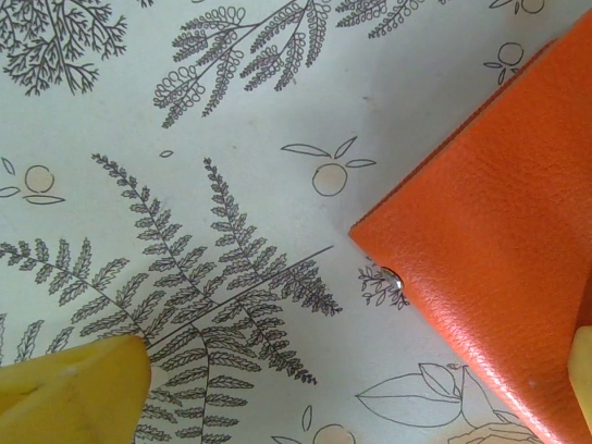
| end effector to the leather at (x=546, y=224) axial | 0.7 cm. |
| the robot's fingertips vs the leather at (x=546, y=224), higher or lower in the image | Lower. |
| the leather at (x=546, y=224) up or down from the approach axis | Up. |
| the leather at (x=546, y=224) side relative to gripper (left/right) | Right. |
